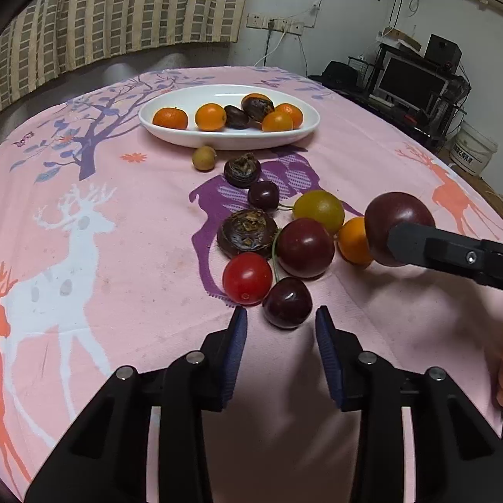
If the dark cherry at (286, 303) stays put and the monitor is nudged so they touch, which way is the monitor nudged, right or left, as the camera sees it?
left
After a horizontal flip of the picture, which one should I tell a viewer is the rightmost, the monitor or the green-yellow fruit at (319, 209)?
the green-yellow fruit
Would pulling the orange kumquat toward the small tan fruit at (204, 158) mean dragging it to the left in the image?
yes
Suppose something hits the small tan fruit at (204, 158) on the side opposite the green-yellow fruit at (319, 209). Does the small tan fruit at (204, 158) move left or right in the image?
right
Sweeping your eyes across this photo in one direction, from which side, right or left, should you start so that the red cherry tomato at (247, 278) is seen before the orange kumquat?
left
If a depth map placed the monitor at the distance where the small tan fruit at (204, 158) really is, would the mapped distance for the monitor be too high or too low?
too low
